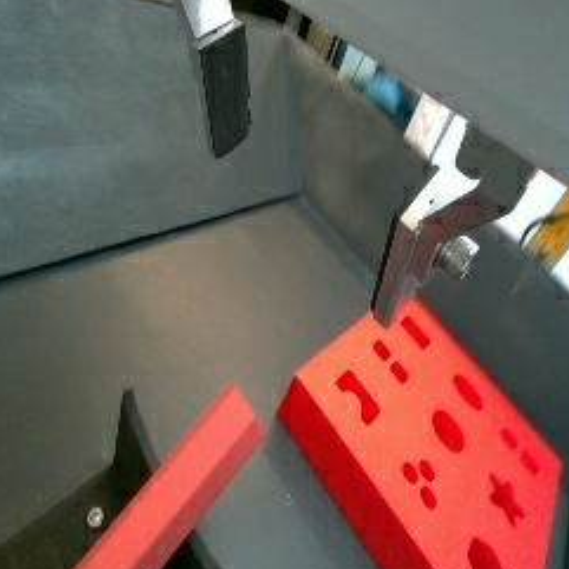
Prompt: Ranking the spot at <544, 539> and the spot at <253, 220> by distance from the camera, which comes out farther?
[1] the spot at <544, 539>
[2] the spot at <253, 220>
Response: 2

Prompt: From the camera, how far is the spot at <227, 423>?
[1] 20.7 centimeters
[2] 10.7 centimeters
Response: 1

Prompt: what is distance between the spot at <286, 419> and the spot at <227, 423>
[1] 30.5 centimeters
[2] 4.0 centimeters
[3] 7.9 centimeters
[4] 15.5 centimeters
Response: 4

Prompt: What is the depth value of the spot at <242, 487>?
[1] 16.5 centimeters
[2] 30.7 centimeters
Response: 2

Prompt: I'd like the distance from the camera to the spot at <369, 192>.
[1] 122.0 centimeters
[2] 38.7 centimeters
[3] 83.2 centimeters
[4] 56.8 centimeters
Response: 4

